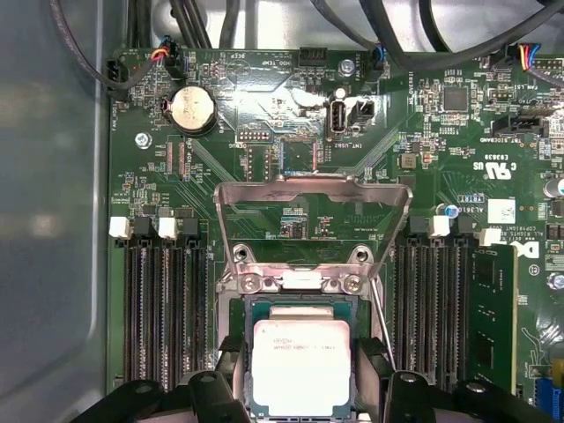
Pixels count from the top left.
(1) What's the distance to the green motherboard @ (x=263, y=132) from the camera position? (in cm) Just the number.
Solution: 16.5
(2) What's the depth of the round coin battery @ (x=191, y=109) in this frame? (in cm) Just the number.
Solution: 15.9
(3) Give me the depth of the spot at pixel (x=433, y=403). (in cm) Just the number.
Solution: 9.1
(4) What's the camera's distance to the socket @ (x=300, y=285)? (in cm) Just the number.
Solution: 15.9
